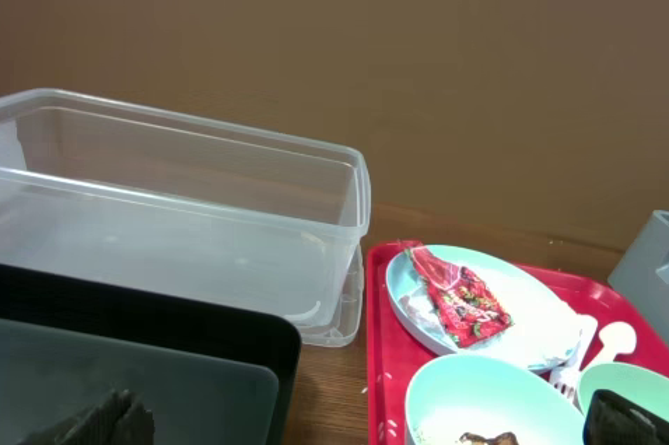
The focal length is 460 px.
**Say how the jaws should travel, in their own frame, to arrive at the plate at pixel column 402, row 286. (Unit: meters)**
It's 0.032 meters to the right, 0.150 meters down and 0.311 meters forward in the gripper's frame.

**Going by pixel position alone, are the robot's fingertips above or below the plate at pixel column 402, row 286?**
The robot's fingertips appear below the plate at pixel column 402, row 286 in the photo.

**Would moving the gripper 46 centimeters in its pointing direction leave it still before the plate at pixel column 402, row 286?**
no

